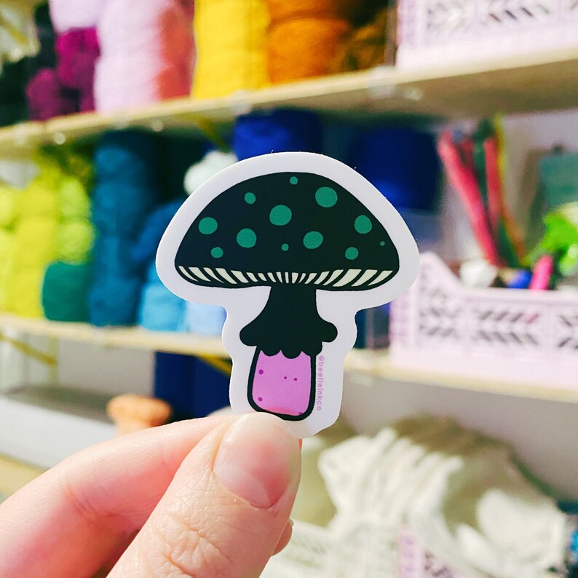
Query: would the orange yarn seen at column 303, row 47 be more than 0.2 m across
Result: Nope.
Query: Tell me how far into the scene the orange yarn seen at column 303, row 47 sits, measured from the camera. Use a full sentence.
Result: The distance from the camera to the orange yarn seen at column 303, row 47 is 0.91 m.
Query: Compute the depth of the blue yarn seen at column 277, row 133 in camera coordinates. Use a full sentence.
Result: The estimated depth of the blue yarn seen at column 277, row 133 from the camera is 0.91 m.
